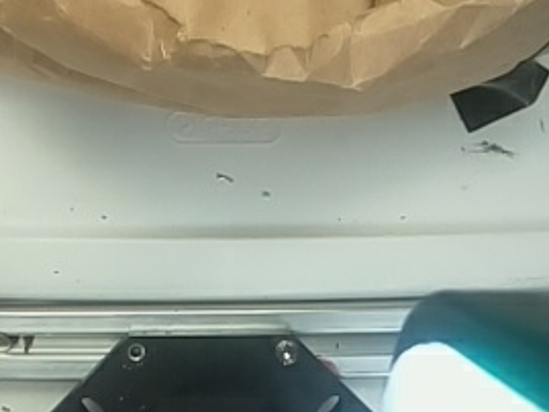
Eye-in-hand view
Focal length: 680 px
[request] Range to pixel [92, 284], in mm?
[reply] The depth is 280 millimeters.
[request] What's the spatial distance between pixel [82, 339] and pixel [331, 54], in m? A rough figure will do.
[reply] roughly 0.17 meters
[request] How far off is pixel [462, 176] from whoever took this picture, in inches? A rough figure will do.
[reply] Maybe 12 inches.
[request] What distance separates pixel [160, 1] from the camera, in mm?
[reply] The camera is 280 millimeters from pixel [160, 1].
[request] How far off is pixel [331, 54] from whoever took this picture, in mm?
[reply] Close to 177 millimeters.
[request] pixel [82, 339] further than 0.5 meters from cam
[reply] no
